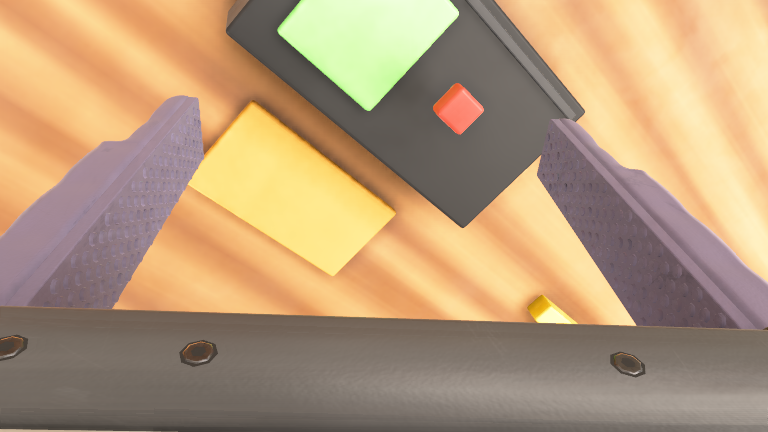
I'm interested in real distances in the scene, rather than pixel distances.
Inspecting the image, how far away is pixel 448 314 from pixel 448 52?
20.6cm

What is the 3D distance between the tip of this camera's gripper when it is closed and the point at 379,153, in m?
0.06

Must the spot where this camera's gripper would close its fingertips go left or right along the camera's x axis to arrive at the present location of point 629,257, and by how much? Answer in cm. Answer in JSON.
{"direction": "right", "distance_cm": 6.7}

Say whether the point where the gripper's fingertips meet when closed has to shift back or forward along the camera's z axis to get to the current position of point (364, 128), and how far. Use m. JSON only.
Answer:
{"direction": "forward", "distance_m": 0.055}

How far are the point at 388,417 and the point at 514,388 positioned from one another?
0.057ft

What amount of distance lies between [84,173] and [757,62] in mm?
384

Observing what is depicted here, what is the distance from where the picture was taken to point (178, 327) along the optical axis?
0.07 meters

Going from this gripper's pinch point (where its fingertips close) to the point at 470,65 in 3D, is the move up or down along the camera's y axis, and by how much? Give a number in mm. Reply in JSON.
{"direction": "up", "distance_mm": 41}

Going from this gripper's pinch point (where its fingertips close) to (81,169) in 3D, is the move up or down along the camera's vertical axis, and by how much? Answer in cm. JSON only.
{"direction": "down", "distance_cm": 1.8}

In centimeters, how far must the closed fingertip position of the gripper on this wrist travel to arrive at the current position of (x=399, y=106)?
5.8

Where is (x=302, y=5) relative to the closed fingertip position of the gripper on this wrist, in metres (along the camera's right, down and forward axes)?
(-0.030, -0.057, 0.017)

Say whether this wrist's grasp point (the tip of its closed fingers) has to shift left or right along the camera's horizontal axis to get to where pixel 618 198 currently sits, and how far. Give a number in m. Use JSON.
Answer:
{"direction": "right", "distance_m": 0.068}

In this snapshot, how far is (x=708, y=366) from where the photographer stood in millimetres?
77

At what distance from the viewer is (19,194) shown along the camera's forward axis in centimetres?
28.4

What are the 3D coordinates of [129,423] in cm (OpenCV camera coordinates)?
(-2.9, 2.4, 6.2)

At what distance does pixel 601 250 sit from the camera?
6.26 inches

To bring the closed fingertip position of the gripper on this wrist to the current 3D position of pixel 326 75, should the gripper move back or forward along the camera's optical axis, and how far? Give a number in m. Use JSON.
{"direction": "forward", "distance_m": 0.035}

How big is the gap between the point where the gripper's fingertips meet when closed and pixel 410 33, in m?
0.06

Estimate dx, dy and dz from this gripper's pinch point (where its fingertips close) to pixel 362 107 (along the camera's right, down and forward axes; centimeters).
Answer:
(-0.7, -2.1, 4.9)

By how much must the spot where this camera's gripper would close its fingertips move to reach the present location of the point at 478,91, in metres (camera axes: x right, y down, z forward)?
(0.049, -0.031, 0.058)
